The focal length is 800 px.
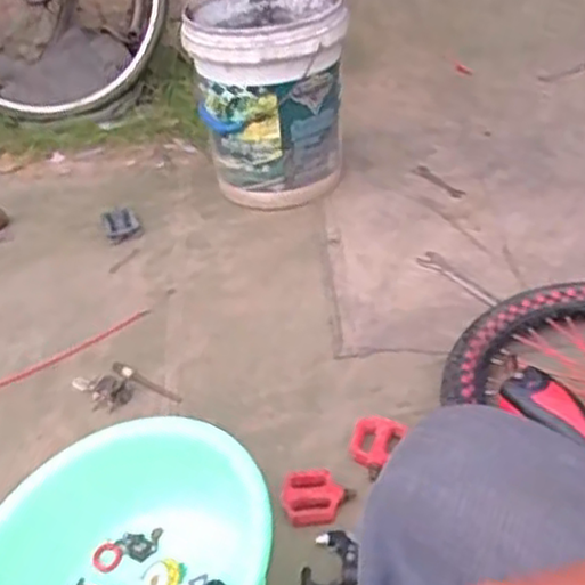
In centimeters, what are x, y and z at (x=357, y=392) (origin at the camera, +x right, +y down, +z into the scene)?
(9.5, 14.6, 116.0)

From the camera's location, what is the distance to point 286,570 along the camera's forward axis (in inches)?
36.67

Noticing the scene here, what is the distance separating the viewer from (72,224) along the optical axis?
1705 millimetres

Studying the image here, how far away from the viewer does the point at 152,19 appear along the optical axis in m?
2.080

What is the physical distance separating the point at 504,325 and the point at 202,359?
0.465m

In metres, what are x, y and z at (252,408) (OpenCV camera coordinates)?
(-0.056, 0.162, 1.109)

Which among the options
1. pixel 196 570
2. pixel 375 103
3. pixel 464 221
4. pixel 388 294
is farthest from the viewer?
pixel 375 103

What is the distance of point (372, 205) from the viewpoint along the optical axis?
5.267ft

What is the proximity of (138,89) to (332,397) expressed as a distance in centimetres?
117.9

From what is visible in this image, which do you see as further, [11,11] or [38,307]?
[11,11]

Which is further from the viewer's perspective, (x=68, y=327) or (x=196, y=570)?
(x=68, y=327)

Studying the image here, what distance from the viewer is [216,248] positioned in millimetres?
1417

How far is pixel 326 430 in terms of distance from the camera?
1.075 meters

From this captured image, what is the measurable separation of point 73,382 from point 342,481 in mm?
462

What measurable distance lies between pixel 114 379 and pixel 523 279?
0.702 meters

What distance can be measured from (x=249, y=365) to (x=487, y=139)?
883 millimetres

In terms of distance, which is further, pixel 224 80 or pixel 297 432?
pixel 224 80

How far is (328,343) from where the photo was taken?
126.4 centimetres

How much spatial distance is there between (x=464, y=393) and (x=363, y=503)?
21.5 cm

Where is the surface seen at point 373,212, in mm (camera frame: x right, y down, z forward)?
(161, -158, 1591)

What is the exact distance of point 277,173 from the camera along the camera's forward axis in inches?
64.08

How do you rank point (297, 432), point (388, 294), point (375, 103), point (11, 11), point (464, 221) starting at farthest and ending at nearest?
point (11, 11) > point (375, 103) > point (464, 221) > point (388, 294) > point (297, 432)

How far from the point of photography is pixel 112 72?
2069mm
